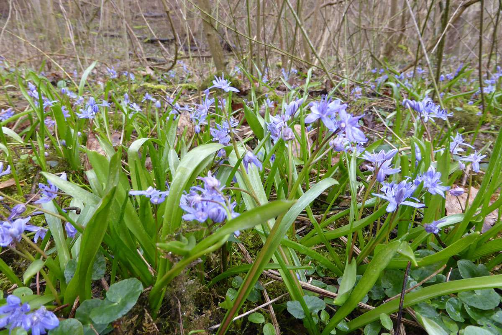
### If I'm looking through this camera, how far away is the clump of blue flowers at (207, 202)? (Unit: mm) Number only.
229

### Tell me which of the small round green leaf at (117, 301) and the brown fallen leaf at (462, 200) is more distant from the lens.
brown fallen leaf

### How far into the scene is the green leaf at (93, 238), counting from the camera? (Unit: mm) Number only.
240

